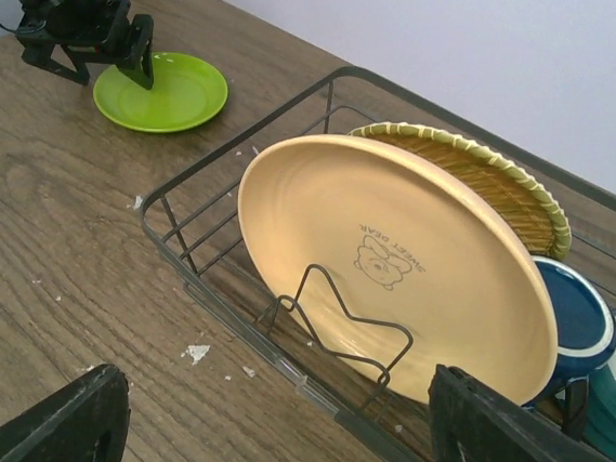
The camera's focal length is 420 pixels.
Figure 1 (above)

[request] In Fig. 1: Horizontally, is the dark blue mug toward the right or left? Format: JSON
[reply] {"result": "right"}
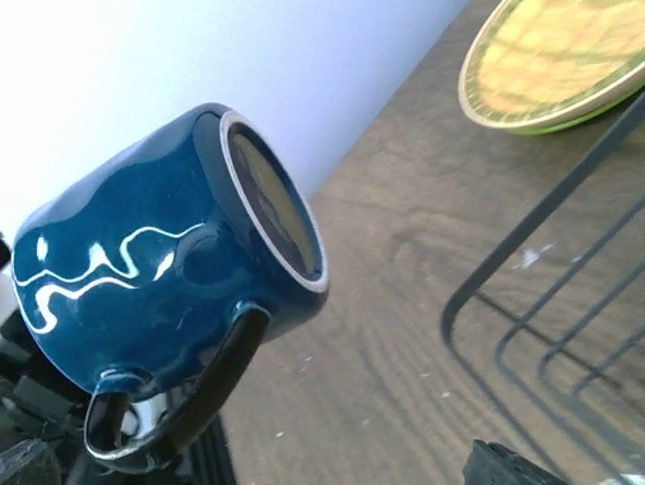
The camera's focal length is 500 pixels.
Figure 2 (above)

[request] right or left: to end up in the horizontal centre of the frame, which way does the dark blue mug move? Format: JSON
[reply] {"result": "right"}
